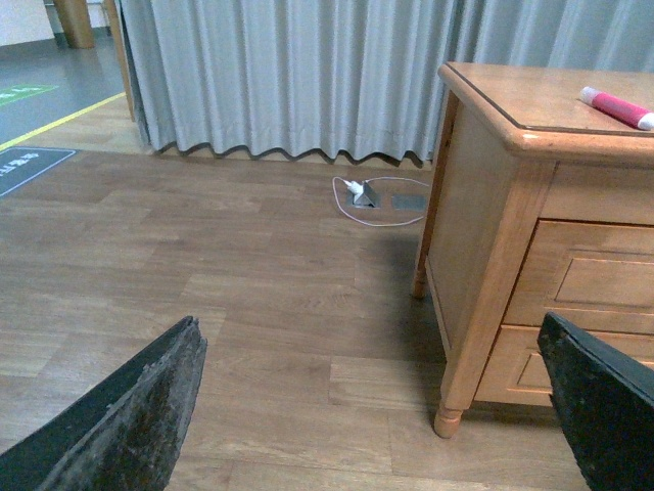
Hey, is the pink marker at pixel (637, 117) within 240 mm of your fingertips right now? -> no
